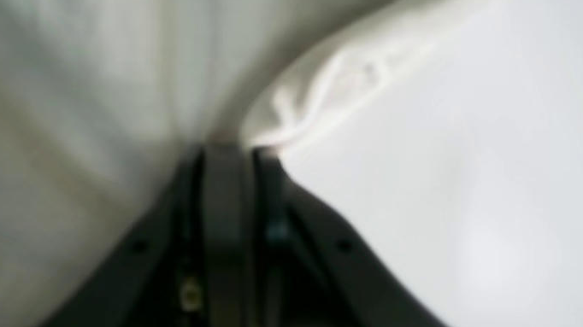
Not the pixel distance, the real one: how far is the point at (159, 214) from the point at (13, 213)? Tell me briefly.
approx 58 millimetres
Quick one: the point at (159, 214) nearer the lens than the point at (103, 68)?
Yes
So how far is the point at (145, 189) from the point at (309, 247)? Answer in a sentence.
I get 50 millimetres.
